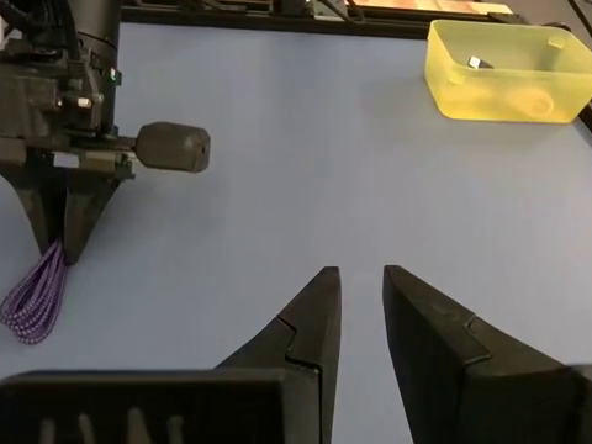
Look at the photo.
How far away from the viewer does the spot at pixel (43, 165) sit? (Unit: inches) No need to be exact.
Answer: 11 in.
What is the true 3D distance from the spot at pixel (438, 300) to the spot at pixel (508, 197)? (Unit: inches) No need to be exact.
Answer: 13 in.
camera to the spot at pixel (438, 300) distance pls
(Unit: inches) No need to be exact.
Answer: 3 in.
